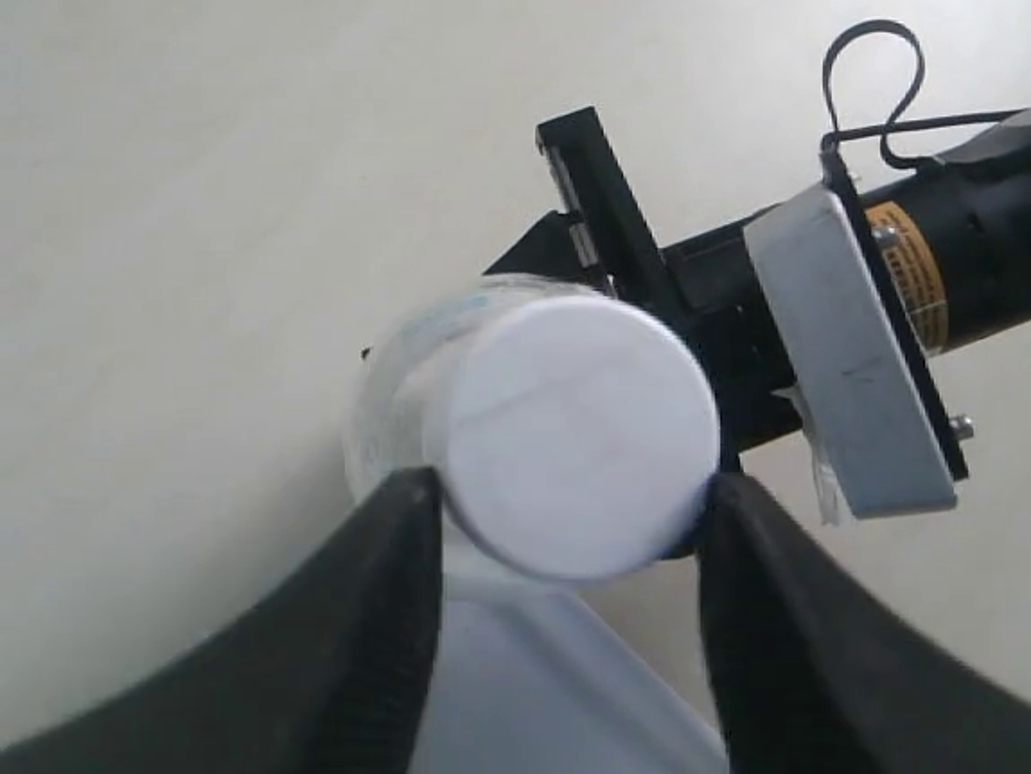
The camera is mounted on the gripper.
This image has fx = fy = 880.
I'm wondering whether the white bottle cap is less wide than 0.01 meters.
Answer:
No
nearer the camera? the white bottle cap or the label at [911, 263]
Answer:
The white bottle cap
